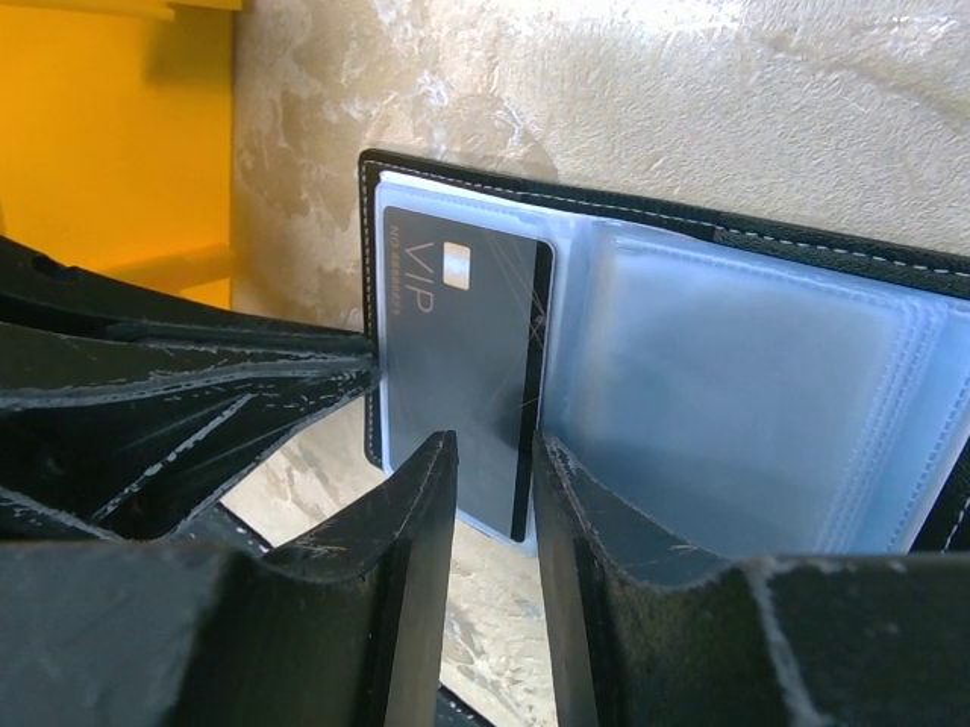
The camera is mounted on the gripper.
From the camera's view, which side of the gripper, left or right, is the same side the wallet is on?
A) right B) left
A) right
From the camera's point of view, which way should the gripper move to get away from the wallet, left or right?
A) left B) right
A) left
